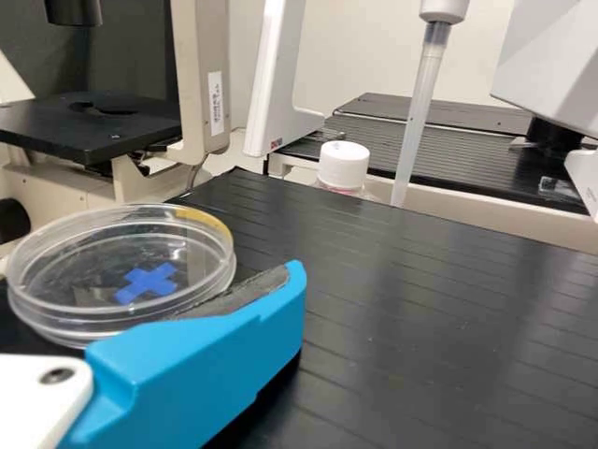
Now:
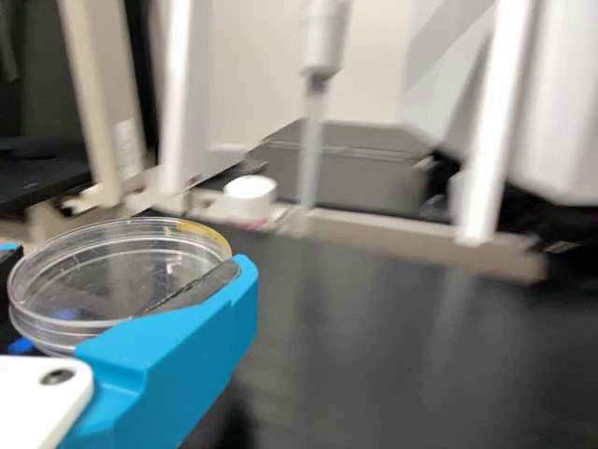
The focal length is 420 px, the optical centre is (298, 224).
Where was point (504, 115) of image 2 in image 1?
out of view
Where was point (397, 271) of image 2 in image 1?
[530, 252]
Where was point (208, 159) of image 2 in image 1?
[292, 123]
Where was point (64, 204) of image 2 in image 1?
[141, 162]
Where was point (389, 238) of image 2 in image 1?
[496, 217]
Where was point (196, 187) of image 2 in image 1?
[276, 151]
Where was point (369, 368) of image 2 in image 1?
[531, 358]
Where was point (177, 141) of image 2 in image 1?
[267, 99]
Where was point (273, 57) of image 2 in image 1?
[342, 28]
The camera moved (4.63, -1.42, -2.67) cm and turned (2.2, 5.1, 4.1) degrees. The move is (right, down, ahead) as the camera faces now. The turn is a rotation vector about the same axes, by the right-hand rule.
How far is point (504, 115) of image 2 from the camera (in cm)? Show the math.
In image 1: out of view, so can't triangulate
Depth ≈ 30.5 cm
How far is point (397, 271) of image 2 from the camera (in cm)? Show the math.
In image 1: (530, 252)
Lens distortion: small
Corrected for the turn = (530, 252) rotated by (-2.2, -5.1, -4.1) degrees = (486, 252)
Parallax in x = 486 − 397 = 89 px
Pixels from centre = 486 − 298 = 188 px
Depth = (focal length × move right − pixels from centre × move ahead) ÷ parallax = (420 × 4.63 − 188 × (-2.67)) ÷ 89 = (1944.6 − (-501.96)) ÷ 89 = 2446.56 ÷ 89 = 27.5 cm
